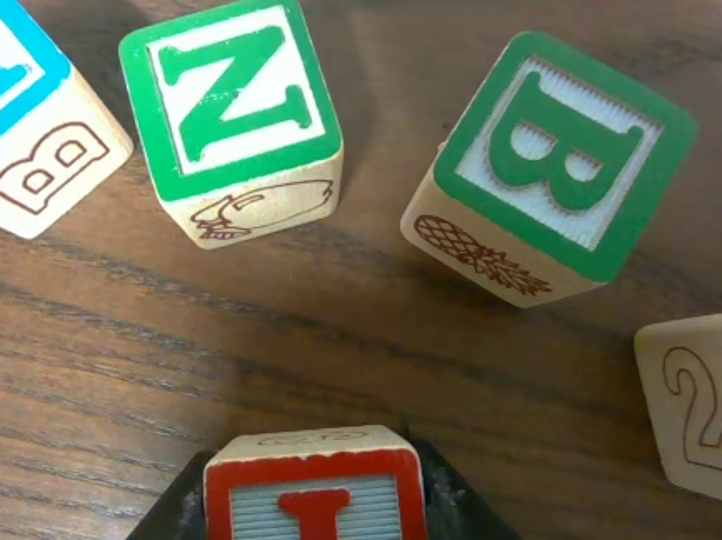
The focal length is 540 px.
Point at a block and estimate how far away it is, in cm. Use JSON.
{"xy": [536, 199], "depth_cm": 8.1}
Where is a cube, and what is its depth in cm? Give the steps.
Position in the image: (240, 134)
Edges: (144, 148), (327, 96)
Size in pixels = √((327 − 144)² + (148 − 96)²) = 190 px
Real size ≈ 3.0 cm
Distance from the camera = focal length × real size / size in pixels = 540 × 3.0 / 190 = 8.5 cm
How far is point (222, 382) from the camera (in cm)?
10.7
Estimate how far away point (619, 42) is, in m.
0.116
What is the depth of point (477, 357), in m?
0.107
